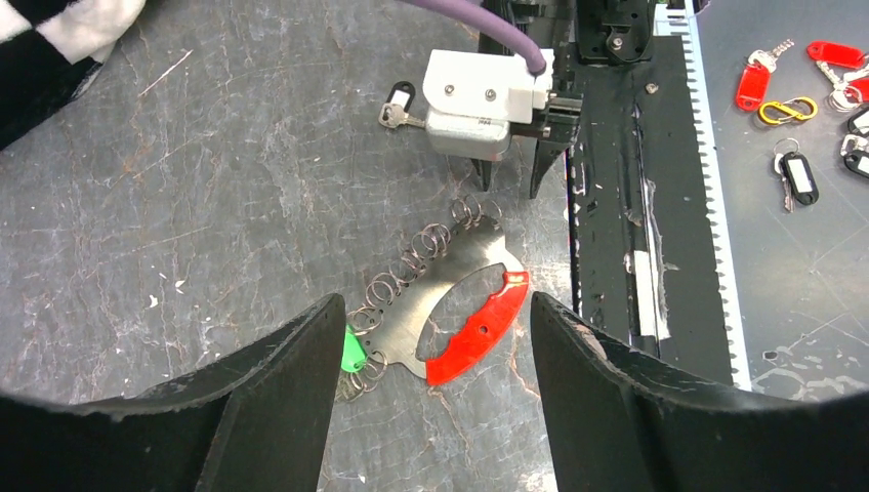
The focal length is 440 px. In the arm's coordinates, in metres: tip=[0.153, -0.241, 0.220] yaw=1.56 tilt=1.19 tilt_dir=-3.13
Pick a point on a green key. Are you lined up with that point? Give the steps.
Green key: pixel (354, 358)
Spot straight below the gripper: (458, 351)
Error right in the picture ~ -0.082 m
Error up in the picture ~ -0.004 m
Picture right, in the arm's axes = (cos(yaw), sin(yaw)) = (cos(1.56), sin(1.56)) = (0.011, 1.000)
Picture up, in the arm's axes = (-sin(yaw), cos(yaw)) = (-1.000, 0.011)
Move = error right * picture right + error up * picture up = -0.082 * (0.011, 1.000) + (-0.004) * (-1.000, 0.011) = (0.003, -0.082) m
Target = tip + move = (0.153, -0.241) + (0.003, -0.082) = (0.156, -0.323) m
Distance to move = sqrt(0.003**2 + (-0.082)**2) = 0.082 m
Lined up (within 0.02 m)? 0.082 >= 0.02, so no
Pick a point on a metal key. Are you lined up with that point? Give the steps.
Metal key: pixel (761, 56)
Spot straight below the gripper: (458, 351)
Error right in the picture ~ 0.288 m
Error up in the picture ~ 0.263 m
Picture right, in the arm's axes = (cos(yaw), sin(yaw)) = (cos(1.56), sin(1.56)) = (0.011, 1.000)
Picture up, in the arm's axes = (-sin(yaw), cos(yaw)) = (-1.000, 0.011)
Move = error right * picture right + error up * picture up = 0.288 * (0.011, 1.000) + 0.263 * (-1.000, 0.011) = (-0.260, 0.291) m
Target = tip + move = (0.153, -0.241) + (-0.260, 0.291) = (-0.107, 0.050) m
Distance to move = sqrt((-0.260)**2 + 0.291**2) = 0.390 m
Lined up (within 0.02 m)? 0.390 >= 0.02, so no
